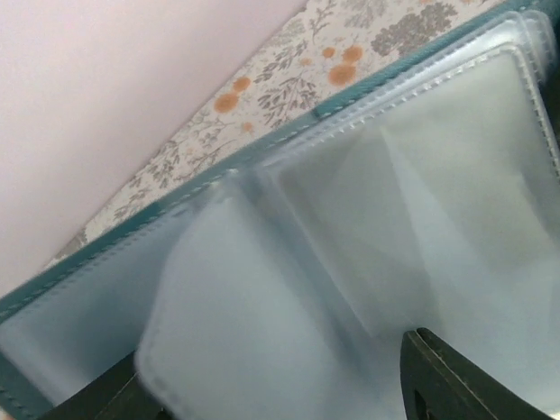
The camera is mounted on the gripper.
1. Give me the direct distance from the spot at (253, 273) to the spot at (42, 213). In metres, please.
Approximately 0.544 metres.
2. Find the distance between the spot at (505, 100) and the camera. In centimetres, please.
Approximately 7.4 centimetres.
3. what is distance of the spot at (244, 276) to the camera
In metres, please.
Approximately 0.082 metres.
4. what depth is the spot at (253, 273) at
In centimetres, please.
Approximately 8.3 centimetres.
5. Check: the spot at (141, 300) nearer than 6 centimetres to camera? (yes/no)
No.
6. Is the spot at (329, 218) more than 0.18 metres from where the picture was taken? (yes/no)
No.
